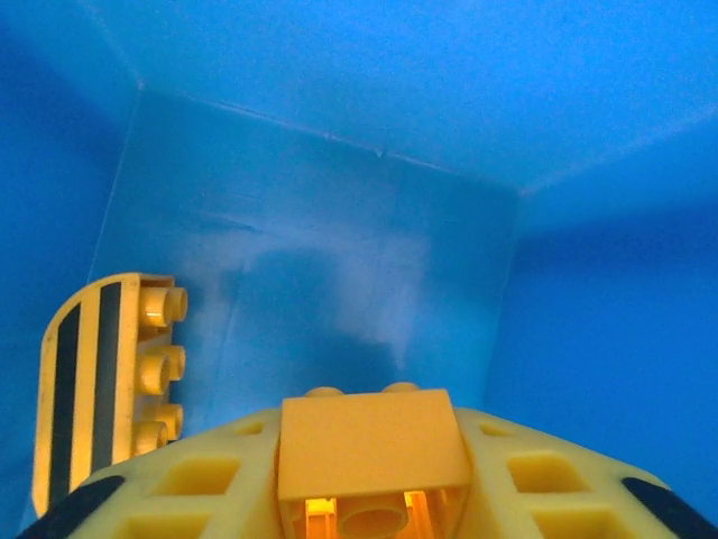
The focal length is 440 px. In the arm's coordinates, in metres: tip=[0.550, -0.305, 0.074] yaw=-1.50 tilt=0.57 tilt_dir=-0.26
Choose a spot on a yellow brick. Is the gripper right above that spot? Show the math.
Yellow brick: at (370, 444)
Spot straight below the gripper: (370, 435)
Gap right in the picture ~ -0.004 m
Gap up in the picture ~ 0.004 m
Picture right, in the arm's axes = (cos(yaw), sin(yaw)) = (cos(-1.50), sin(-1.50)) = (0.071, -0.997)
Picture up, in the arm's axes = (-sin(yaw), cos(yaw)) = (0.997, 0.071)
Move = gap right * picture right + gap up * picture up = -0.004 * (0.071, -0.997) + 0.004 * (0.997, 0.071) = (0.004, 0.004) m
Goal = tip + move = (0.550, -0.305) + (0.004, 0.004) = (0.554, -0.301) m
Distance to move = sqrt(0.004**2 + 0.004**2) = 0.006 m
Lined up (within 0.02 m)? 0.006 < 0.02, so yes
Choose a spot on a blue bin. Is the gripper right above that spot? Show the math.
Blue bin: at (337, 213)
Spot straight below the gripper: (370, 435)
Gap right in the picture ~ -0.002 m
Gap up in the picture ~ 0.055 m
Picture right, in the arm's axes = (cos(yaw), sin(yaw)) = (cos(-1.50), sin(-1.50)) = (0.071, -0.997)
Picture up, in the arm's axes = (-sin(yaw), cos(yaw)) = (0.997, 0.071)
Move = gap right * picture right + gap up * picture up = -0.002 * (0.071, -0.997) + 0.055 * (0.997, 0.071) = (0.055, 0.006) m
Goal = tip + move = (0.550, -0.305) + (0.055, 0.006) = (0.605, -0.299) m
Distance to move = sqrt(0.055**2 + 0.006**2) = 0.055 m
Lined up (within 0.02 m)? 0.055 >= 0.02, so no
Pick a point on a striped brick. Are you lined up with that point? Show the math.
Striped brick: at (99, 387)
Spot straight below the gripper: (370, 435)
Gap right in the picture ~ -0.060 m
Gap up in the picture ~ 0.008 m
Picture right, in the arm's axes = (cos(yaw), sin(yaw)) = (cos(-1.50), sin(-1.50)) = (0.071, -0.997)
Picture up, in the arm's axes = (-sin(yaw), cos(yaw)) = (0.997, 0.071)
Move = gap right * picture right + gap up * picture up = -0.060 * (0.071, -0.997) + 0.008 * (0.997, 0.071) = (0.004, 0.060) m
Goal = tip + move = (0.550, -0.305) + (0.004, 0.060) = (0.554, -0.245) m
Distance to move = sqrt(0.004**2 + 0.060**2) = 0.060 m
Lined up (within 0.02 m)? 0.060 >= 0.02, so no
